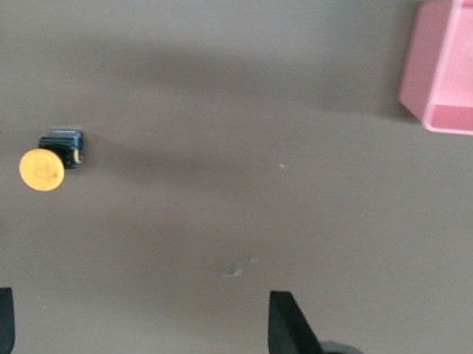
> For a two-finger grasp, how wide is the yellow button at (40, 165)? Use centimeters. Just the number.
4.0
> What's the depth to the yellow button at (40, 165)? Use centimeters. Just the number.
37.7
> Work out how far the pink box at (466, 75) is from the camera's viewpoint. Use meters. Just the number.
0.404
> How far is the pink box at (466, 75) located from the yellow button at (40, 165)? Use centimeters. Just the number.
40.1
